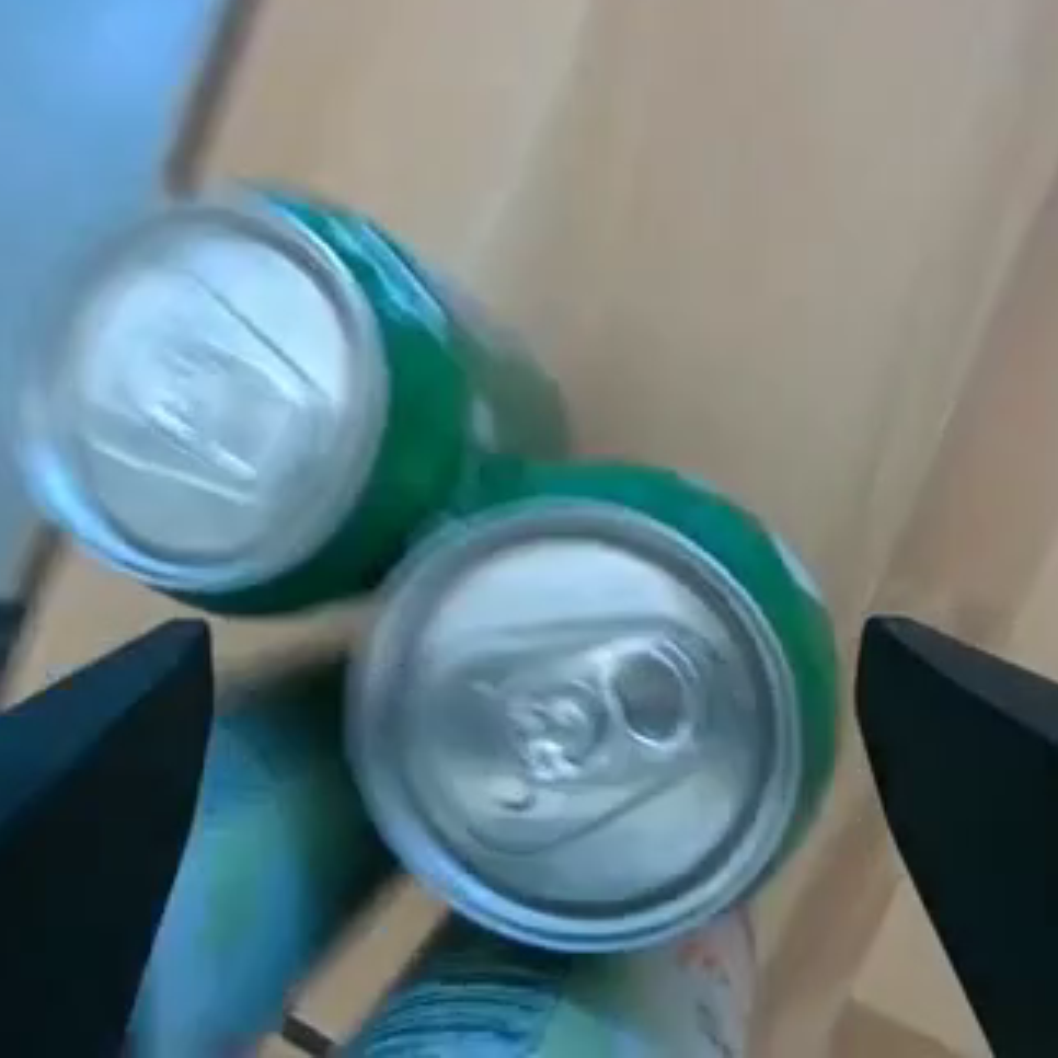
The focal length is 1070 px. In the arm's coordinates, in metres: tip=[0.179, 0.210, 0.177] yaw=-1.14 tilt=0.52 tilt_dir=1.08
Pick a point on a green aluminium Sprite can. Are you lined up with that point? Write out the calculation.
Green aluminium Sprite can: at (271, 399)
Going straight down, the gripper lands at: (566, 642)
Error right in the picture: about -0.040 m
Error up in the picture: about 0.032 m
Picture right, in the arm's axes = (cos(yaw), sin(yaw)) = (cos(-1.14), sin(-1.14)) = (0.418, -0.909)
Picture up, in the arm's axes = (-sin(yaw), cos(yaw)) = (0.909, 0.418)
Move = error right * picture right + error up * picture up = -0.040 * (0.418, -0.909) + 0.032 * (0.909, 0.418) = (0.012, 0.050) m
Goal = tip + move = (0.179, 0.210) + (0.012, 0.050) = (0.191, 0.260) m
Length of the move = sqrt(0.012^2 + 0.050^2) = 0.051 m
Lined up (within 0.02 m)? 0.051 >= 0.02, so no
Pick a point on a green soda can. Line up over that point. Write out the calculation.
Green soda can: at (287, 862)
Going straight down, the gripper lands at: (566, 642)
Error right in the picture: about -0.037 m
Error up in the picture: about -0.029 m
Picture right, in the arm's axes = (cos(yaw), sin(yaw)) = (cos(-1.14), sin(-1.14)) = (0.418, -0.909)
Picture up, in the arm's axes = (-sin(yaw), cos(yaw)) = (0.909, 0.418)
Move = error right * picture right + error up * picture up = -0.037 * (0.418, -0.909) + (-0.029) * (0.909, 0.418) = (-0.042, 0.022) m
Goal = tip + move = (0.179, 0.210) + (-0.042, 0.022) = (0.137, 0.232) m
Length of the move = sqrt((-0.042)^2 + 0.022^2) = 0.047 m
Lined up before moving (within 0.02 m)? 0.047 >= 0.02, so no
